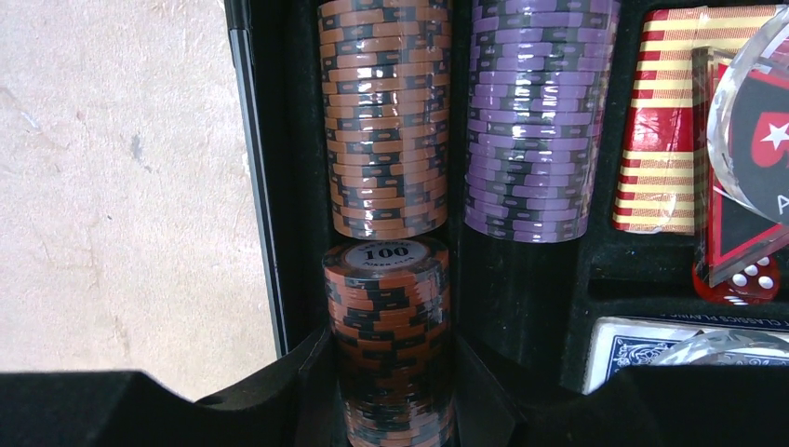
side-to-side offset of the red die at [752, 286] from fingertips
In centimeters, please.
11.7 centimeters right to line up with the red die at [752, 286].
